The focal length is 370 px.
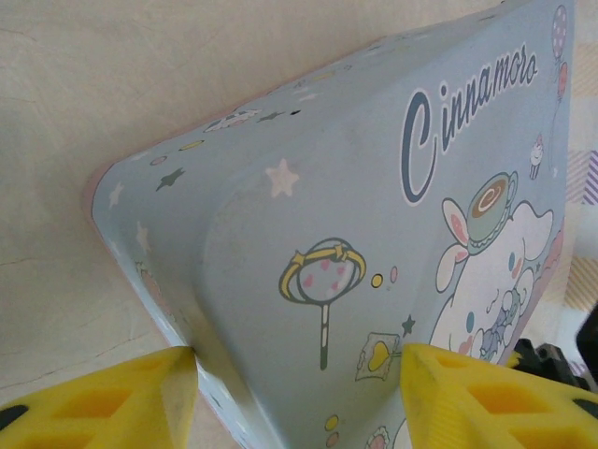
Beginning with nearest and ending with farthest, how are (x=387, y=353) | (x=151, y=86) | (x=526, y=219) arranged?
(x=387, y=353)
(x=151, y=86)
(x=526, y=219)

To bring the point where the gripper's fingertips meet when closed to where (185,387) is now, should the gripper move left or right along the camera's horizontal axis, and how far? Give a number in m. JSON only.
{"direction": "left", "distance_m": 0.026}

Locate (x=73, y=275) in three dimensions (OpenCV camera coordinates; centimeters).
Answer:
(-6.4, 1.4, 10.6)

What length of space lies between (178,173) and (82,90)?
55mm

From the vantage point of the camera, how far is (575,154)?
1.566 feet

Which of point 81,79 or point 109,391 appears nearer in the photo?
point 109,391

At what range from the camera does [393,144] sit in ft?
0.253

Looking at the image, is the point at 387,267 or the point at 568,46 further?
the point at 568,46

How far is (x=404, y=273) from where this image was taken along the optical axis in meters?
0.086

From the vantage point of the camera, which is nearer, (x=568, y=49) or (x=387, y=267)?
(x=387, y=267)

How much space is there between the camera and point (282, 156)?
6.1 centimetres

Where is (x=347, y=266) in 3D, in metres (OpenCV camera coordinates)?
(0.011, 0.008, 0.072)

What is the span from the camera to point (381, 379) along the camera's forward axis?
0.086 m

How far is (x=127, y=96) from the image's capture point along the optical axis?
10.8cm

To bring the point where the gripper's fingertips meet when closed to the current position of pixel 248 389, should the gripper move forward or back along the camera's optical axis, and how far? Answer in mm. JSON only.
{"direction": "back", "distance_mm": 27}

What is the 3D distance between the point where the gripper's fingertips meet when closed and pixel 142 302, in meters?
0.057

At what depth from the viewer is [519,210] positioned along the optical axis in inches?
5.10

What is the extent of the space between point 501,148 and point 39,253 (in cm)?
13.7

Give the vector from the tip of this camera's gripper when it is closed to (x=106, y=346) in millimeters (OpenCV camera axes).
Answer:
(-60, 3, 22)

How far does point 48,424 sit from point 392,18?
0.683 feet

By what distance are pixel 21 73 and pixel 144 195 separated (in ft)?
0.177

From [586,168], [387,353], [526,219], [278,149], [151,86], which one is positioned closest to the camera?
[278,149]

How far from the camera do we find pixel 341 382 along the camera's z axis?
7.7 centimetres

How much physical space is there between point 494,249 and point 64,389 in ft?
0.405

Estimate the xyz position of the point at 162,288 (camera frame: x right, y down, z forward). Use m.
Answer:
(-0.026, 0.012, 0.072)

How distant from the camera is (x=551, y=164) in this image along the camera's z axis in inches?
5.69

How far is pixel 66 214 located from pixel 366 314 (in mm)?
86
